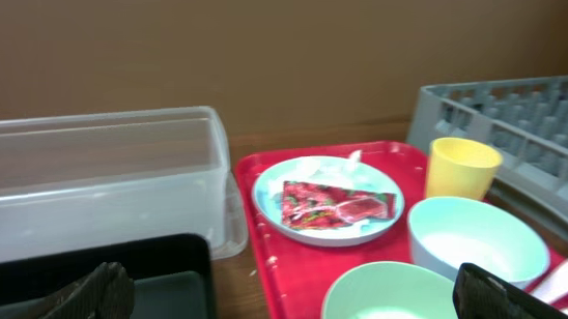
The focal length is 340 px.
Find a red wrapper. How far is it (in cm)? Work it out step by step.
Pixel: (319, 206)
Opposite edges: (282, 204), (394, 212)
Apparent size = √((394 − 282)² + (212 − 204)²) = 112 px
Physical size ≈ 13.0 cm
Distance = focal length × physical size ÷ apparent size = 340 × 13.0 ÷ 112 = 39.5 cm
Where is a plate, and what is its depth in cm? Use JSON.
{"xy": [366, 179], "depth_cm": 46.8}
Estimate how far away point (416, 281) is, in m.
0.272
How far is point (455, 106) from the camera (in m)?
0.497
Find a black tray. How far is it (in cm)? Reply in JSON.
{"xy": [165, 262], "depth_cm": 31.5}
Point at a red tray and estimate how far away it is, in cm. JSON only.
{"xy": [301, 268], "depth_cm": 33.4}
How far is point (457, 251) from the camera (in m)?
0.359
